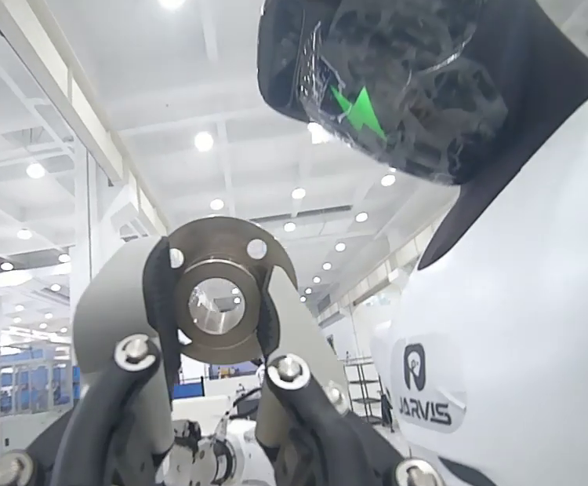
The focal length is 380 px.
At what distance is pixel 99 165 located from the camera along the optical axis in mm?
4260

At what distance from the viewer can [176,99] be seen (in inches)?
166.45

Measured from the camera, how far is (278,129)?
195.56 inches

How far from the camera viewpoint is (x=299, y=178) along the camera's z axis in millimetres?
6148

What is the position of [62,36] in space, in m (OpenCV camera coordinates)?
(-2.098, -1.929, 3.201)

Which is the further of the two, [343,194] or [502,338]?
[343,194]

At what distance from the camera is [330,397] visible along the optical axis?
8.5cm

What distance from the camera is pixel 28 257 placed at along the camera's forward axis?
6005 mm

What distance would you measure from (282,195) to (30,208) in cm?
406.9

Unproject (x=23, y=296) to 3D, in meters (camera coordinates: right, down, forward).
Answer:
(-4.913, 0.937, 5.982)

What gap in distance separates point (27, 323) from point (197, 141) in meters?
4.66

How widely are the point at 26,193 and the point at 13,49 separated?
107.20 inches

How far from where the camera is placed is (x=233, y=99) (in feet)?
14.48

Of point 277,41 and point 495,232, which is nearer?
point 495,232

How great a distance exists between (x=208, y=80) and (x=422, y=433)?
14.383 ft

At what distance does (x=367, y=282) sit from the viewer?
7795mm

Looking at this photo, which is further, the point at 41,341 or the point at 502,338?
the point at 41,341
